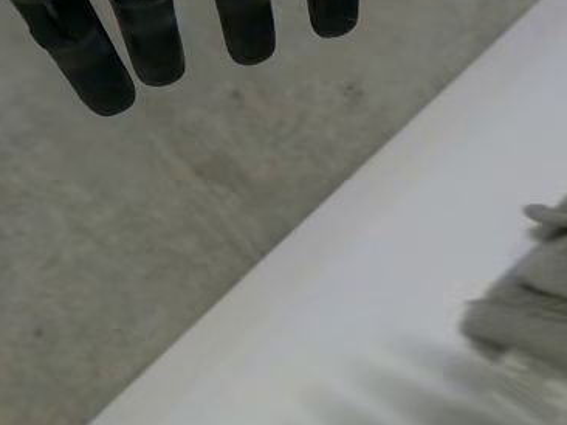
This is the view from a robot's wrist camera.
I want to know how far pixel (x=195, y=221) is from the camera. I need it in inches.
25.9

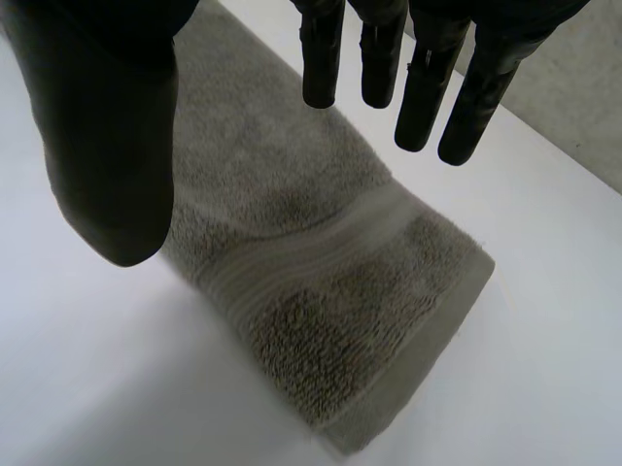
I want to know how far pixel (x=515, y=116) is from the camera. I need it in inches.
22.9

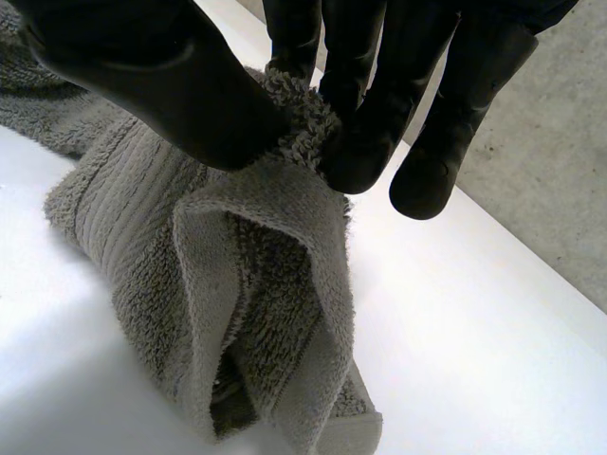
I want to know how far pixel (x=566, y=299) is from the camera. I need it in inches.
19.6

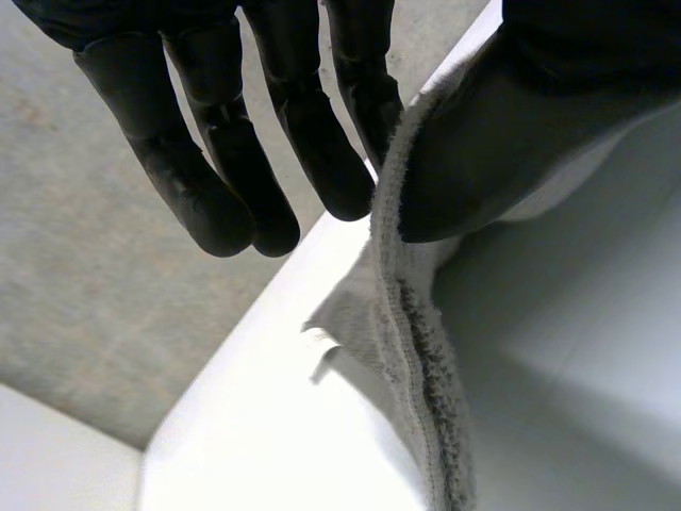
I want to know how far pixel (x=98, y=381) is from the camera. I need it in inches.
24.8

